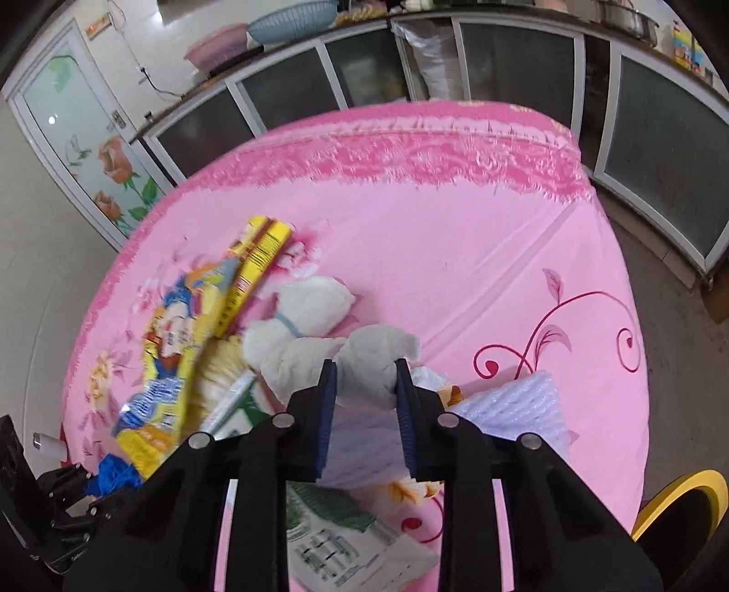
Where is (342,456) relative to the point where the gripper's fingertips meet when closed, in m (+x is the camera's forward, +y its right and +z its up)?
(0.002, -0.013, -0.050)

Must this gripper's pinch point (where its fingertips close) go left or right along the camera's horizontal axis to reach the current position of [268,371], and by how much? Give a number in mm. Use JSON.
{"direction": "left", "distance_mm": 58}

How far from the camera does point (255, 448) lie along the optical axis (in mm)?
63

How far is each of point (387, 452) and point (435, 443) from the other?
0.231 ft

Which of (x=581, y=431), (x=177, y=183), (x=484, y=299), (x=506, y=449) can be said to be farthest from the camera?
(x=177, y=183)

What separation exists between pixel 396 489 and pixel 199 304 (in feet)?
0.63

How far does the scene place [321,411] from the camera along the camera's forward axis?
0.08 meters

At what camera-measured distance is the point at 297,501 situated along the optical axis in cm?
11.9

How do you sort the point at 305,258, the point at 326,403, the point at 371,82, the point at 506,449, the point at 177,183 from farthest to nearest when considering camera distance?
the point at 371,82
the point at 177,183
the point at 305,258
the point at 326,403
the point at 506,449

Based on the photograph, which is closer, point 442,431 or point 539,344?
point 442,431

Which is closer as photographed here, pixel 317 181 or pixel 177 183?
pixel 317 181

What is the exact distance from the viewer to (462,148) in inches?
11.62

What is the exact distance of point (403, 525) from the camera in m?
0.12

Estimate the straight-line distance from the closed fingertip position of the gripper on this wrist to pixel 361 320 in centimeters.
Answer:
7.9

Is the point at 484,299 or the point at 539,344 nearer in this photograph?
the point at 539,344

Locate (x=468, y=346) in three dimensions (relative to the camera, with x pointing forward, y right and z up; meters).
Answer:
(0.173, 0.068, -0.033)

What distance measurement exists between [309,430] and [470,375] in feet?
0.40

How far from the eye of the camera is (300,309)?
0.18 m

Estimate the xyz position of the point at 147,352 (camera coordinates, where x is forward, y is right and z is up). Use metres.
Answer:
(0.216, -0.219, -0.057)

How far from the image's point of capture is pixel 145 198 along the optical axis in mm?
1400

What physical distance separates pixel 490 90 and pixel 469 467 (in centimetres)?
140.0

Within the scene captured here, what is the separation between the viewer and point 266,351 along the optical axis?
169 millimetres

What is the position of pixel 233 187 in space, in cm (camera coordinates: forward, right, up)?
(39.2, -21.1, 17.5)

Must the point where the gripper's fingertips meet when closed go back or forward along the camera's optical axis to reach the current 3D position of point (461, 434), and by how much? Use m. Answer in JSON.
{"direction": "back", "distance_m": 0.058}

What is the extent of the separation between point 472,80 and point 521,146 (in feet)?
3.57

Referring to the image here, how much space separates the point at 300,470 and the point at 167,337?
22.5cm

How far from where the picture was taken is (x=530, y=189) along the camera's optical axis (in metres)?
0.23
